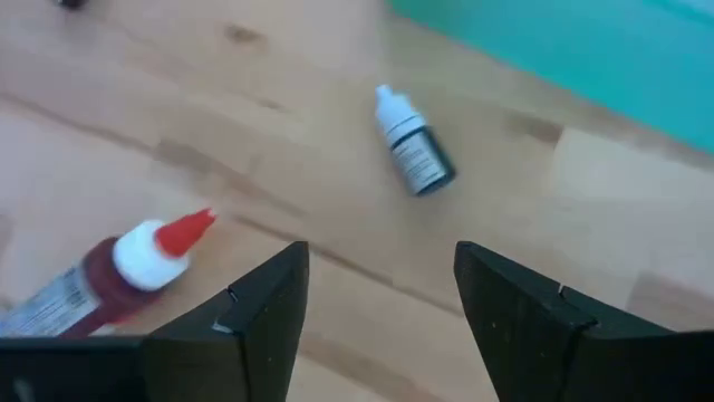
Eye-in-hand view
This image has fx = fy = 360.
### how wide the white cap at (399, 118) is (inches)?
0.6 inches

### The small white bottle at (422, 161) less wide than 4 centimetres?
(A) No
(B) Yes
(B)

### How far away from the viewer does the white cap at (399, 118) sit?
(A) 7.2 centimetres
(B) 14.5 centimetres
(B)

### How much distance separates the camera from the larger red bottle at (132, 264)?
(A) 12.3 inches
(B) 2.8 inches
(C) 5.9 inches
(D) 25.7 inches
(C)

